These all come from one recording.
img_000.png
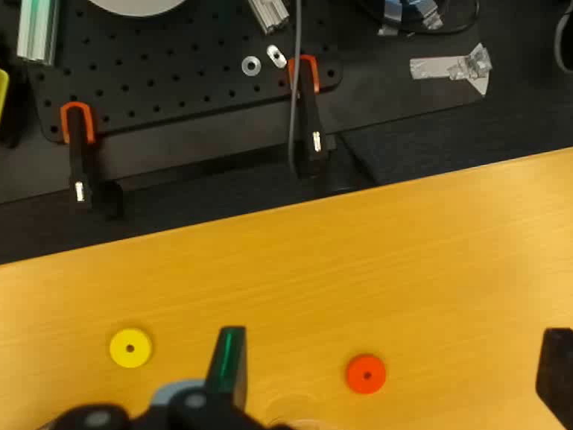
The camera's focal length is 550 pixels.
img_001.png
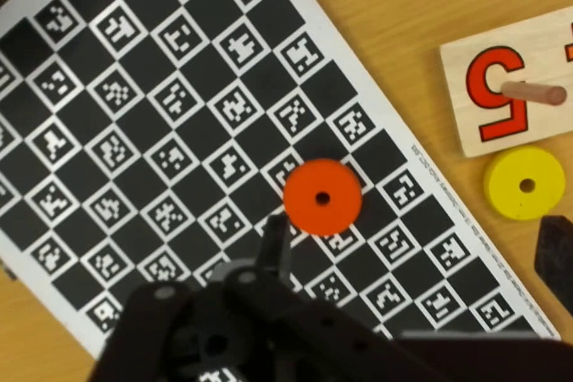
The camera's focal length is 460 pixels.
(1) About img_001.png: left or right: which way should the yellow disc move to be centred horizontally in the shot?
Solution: Left
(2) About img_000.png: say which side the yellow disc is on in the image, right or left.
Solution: Left
